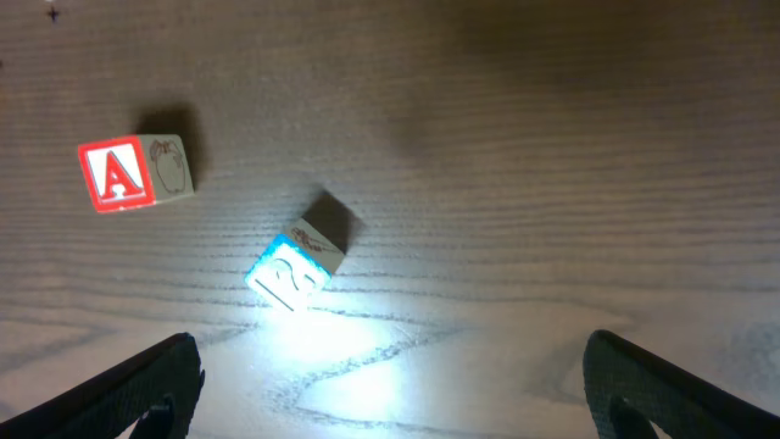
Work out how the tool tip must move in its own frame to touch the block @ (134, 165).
Left by 106 mm, up by 23 mm, forward by 86 mm

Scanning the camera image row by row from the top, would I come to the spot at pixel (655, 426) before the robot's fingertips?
No

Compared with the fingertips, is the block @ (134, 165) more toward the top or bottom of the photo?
Top

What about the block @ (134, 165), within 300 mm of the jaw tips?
Yes

